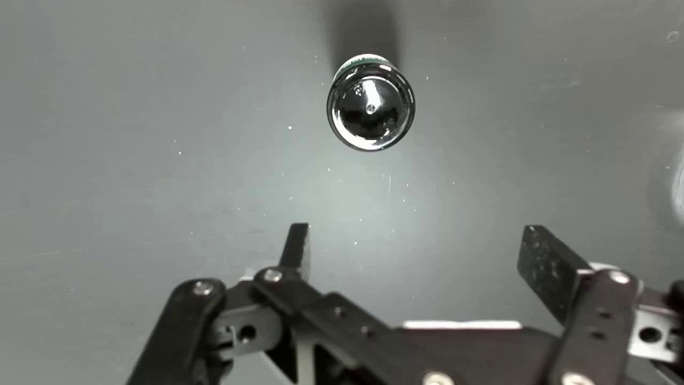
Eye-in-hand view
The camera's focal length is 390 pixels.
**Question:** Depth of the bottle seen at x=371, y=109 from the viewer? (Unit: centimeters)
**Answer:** Somewhere near 28.6 centimeters.

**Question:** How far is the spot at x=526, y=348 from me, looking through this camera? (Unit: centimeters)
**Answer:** Estimated at 8.9 centimeters.

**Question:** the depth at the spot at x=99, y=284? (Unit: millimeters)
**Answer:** It's roughly 486 millimeters from the lens.

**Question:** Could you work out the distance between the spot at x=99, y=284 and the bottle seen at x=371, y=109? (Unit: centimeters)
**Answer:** 41.7 centimeters or so.

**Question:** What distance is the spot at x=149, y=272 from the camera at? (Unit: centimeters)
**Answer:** 47.8 centimeters.

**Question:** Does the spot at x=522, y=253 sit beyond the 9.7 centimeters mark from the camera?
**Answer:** yes

